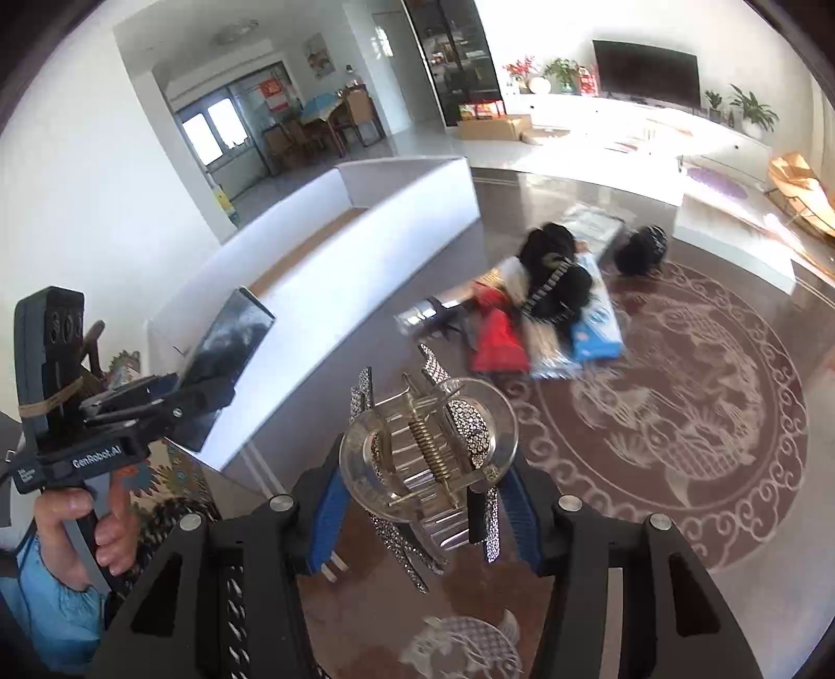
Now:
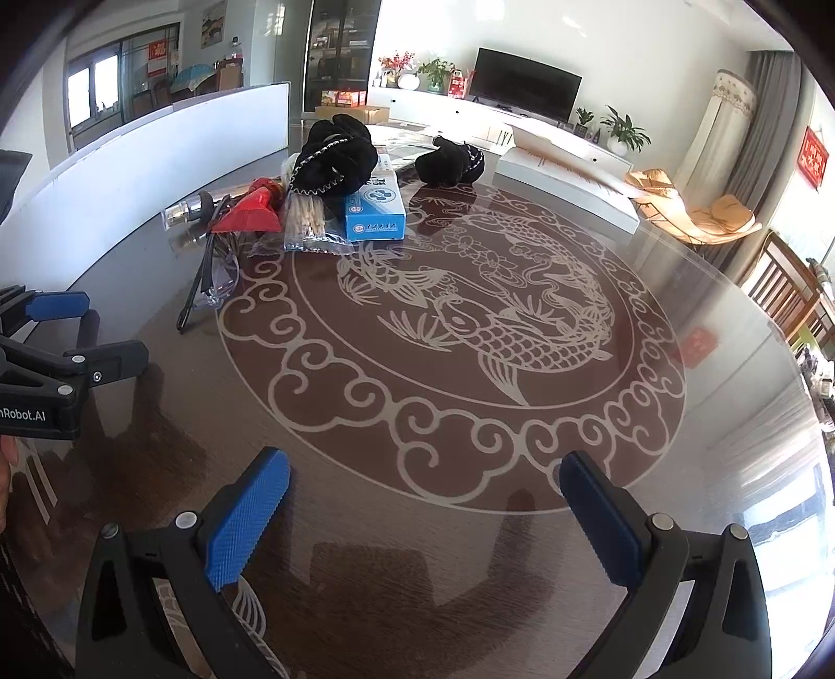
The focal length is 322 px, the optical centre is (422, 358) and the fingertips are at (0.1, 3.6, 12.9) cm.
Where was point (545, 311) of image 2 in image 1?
[714, 421]
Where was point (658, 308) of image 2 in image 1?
[801, 395]
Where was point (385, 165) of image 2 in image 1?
[593, 272]
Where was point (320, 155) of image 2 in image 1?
[550, 291]
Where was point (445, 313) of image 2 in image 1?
[648, 433]
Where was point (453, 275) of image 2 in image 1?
[654, 393]
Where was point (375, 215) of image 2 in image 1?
[598, 344]
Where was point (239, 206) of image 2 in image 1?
[489, 338]
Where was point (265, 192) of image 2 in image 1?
[505, 319]
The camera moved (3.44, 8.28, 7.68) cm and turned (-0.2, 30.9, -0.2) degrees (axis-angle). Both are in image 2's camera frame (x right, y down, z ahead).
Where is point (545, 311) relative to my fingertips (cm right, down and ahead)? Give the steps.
Same point in image 1: (714, 421)
Lens distortion: too large to triangulate
Depth ≈ 19.9 cm
Right of the camera ≈ 8.1 cm
Down from the camera ≈ -3.1 cm
Offset = (right, down, depth) - fingertips = (8.1, -3.1, 19.9) - (0.1, 3.6, 12.9) = (8.0, -6.7, 7.0) cm
Would closing now pinch that exact spot? no
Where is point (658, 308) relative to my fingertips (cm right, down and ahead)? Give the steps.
Same point in image 1: (801, 395)
Lens distortion: too large to triangulate
Depth ≈ 23.9 cm
Right of the camera ≈ 22.0 cm
Down from the camera ≈ -4.6 cm
Offset = (right, down, depth) - fingertips = (22.0, -4.6, 23.9) - (0.1, 3.6, 12.9) = (21.9, -8.2, 11.0) cm
Would closing now pinch that exact spot? no
